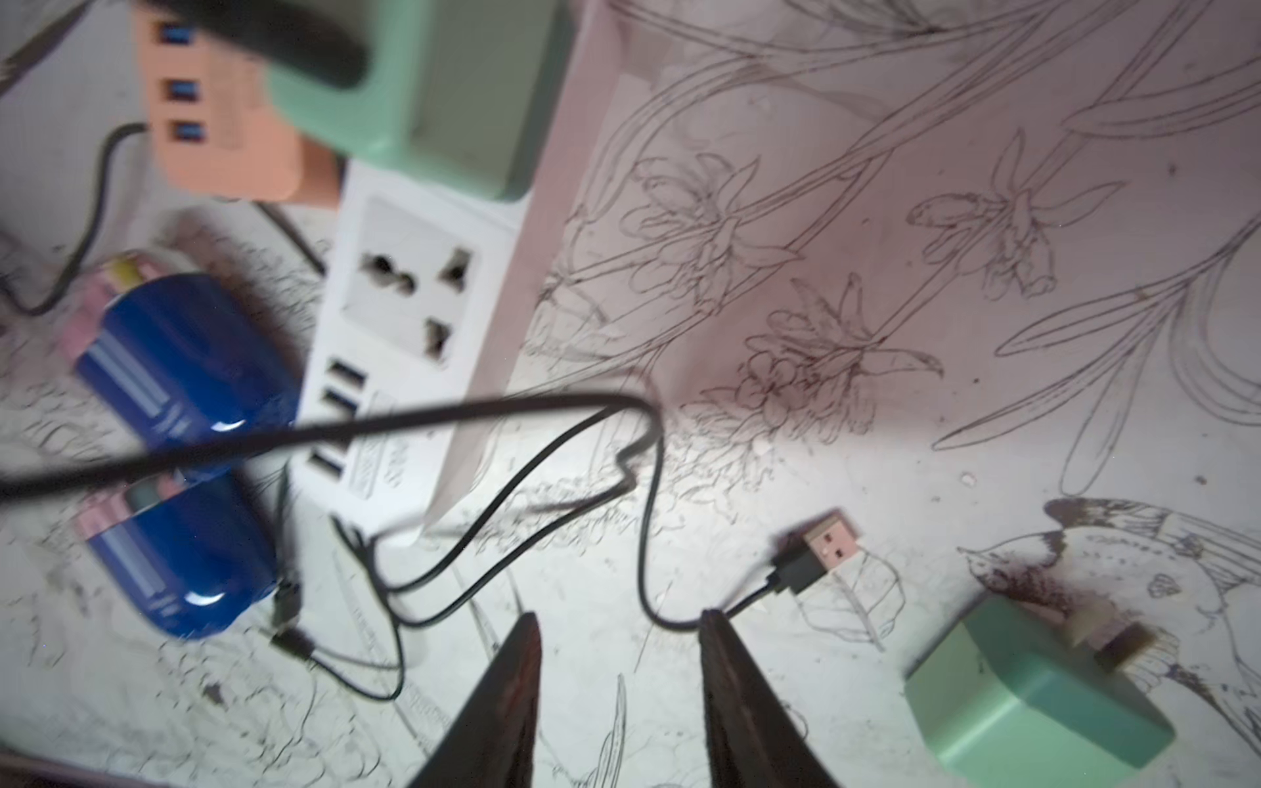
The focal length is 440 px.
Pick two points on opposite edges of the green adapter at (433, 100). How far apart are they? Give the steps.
Actual size: about 5.2 cm
Edges: (272, 100), (556, 100)
Size in the image = 556 - 272 = 284 px
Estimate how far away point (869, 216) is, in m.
0.122
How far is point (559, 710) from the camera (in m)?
0.188
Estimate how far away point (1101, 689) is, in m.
0.116
